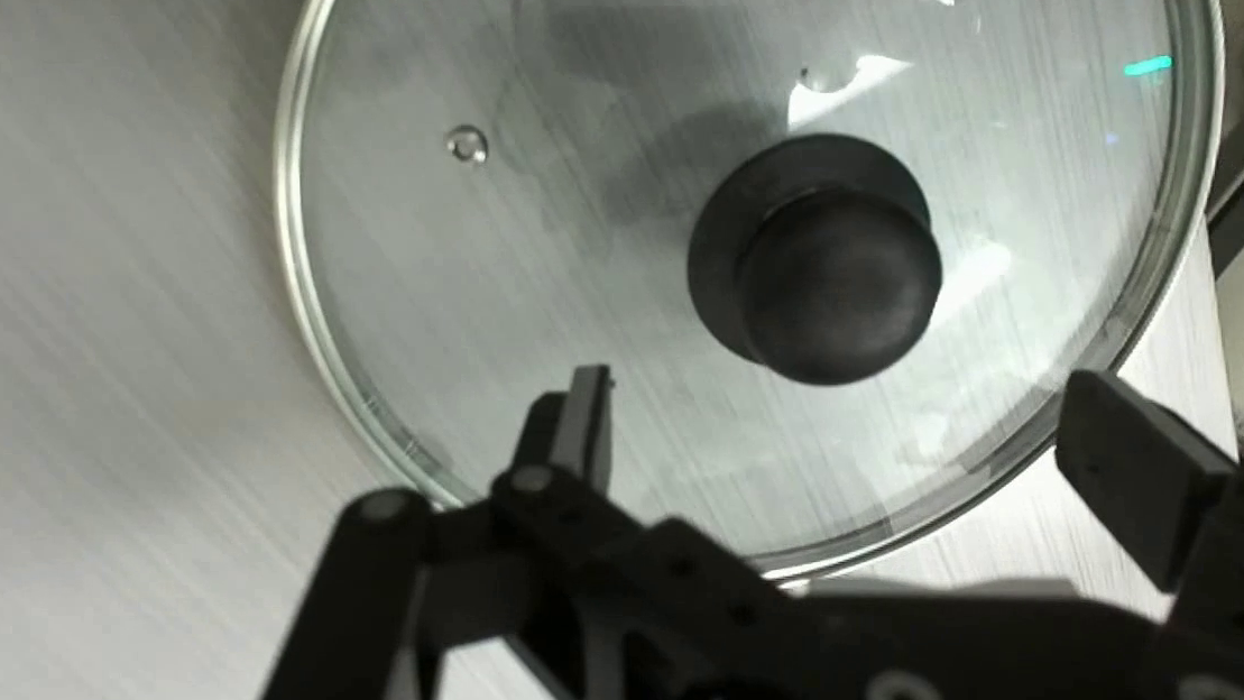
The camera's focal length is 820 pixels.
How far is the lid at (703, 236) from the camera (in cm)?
23.5
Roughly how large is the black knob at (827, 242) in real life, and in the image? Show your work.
Real span ≈ 6.2 cm
Edge pixels: (769, 366), (873, 145)
Span in pixels = √((873 - 769)² + (366 - 145)²) = 244 px
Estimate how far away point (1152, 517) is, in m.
0.132
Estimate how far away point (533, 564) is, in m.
0.110
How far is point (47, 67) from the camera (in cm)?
18.8
